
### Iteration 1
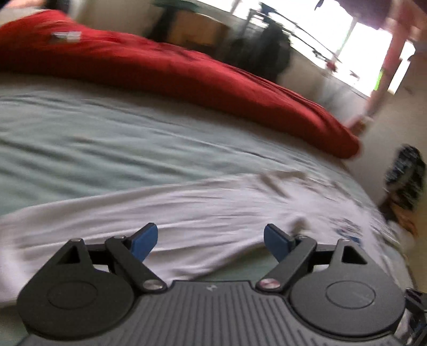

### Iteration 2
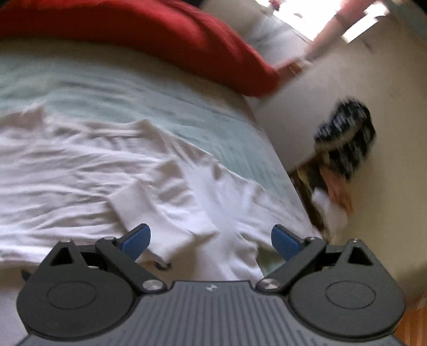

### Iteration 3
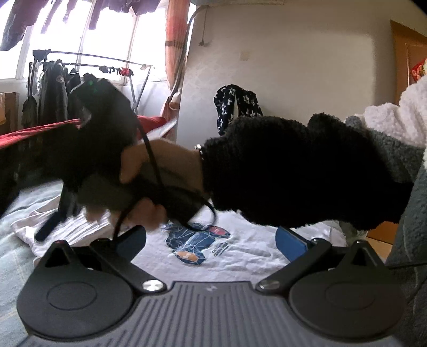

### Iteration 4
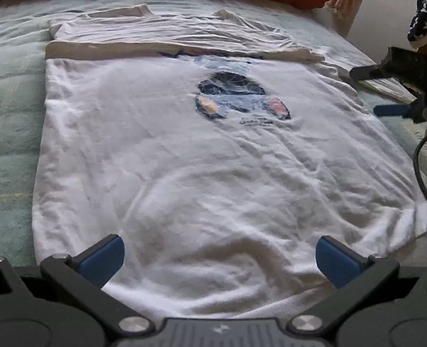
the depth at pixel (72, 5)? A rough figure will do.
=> 44 centimeters
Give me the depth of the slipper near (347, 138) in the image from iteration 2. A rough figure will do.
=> 85 centimeters
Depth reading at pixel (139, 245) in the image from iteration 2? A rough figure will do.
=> 11 centimeters
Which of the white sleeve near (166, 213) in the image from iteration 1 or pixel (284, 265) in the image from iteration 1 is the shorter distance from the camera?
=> pixel (284, 265) in the image from iteration 1
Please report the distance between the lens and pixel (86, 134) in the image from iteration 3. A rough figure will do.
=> 13 centimeters
